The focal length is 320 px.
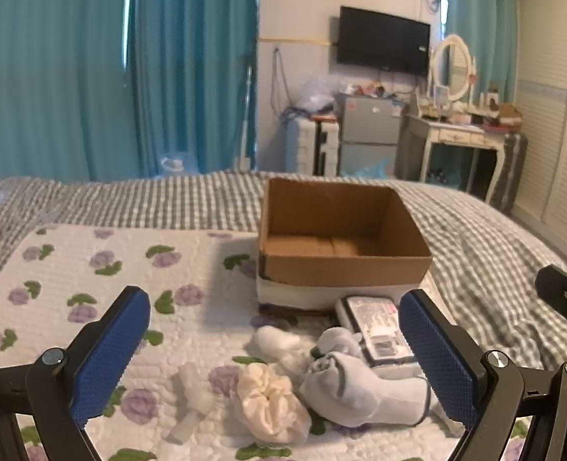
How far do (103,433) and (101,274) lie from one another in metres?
0.281

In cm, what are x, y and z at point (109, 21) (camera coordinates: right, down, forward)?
(-107.2, -126.9, 141.5)

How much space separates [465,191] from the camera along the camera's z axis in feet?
8.011

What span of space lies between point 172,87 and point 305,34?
3.403 feet

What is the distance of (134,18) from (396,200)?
7.345 ft

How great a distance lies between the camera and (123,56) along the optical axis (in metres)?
1.726

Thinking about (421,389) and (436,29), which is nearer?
(421,389)

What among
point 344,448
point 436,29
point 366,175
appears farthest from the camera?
point 436,29

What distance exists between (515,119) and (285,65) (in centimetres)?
182.6

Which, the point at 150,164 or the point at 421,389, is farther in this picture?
the point at 150,164

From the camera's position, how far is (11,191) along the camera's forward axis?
2.139 ft

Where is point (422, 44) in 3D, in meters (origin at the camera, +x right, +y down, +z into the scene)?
(1.059, -1.350, 1.890)

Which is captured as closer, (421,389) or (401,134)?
(421,389)

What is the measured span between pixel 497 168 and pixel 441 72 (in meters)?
0.851

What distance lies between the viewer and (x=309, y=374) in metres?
0.275

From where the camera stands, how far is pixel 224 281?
46.0 cm

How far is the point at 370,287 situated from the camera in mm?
381

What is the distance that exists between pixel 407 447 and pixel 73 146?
1.710m

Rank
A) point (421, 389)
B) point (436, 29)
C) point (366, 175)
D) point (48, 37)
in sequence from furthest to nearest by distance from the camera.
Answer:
point (436, 29) → point (366, 175) → point (48, 37) → point (421, 389)

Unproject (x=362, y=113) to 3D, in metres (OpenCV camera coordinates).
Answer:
(0.495, -0.715, 1.829)

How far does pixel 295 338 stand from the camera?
342mm

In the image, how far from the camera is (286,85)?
2071 millimetres

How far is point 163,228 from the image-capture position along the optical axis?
564 mm
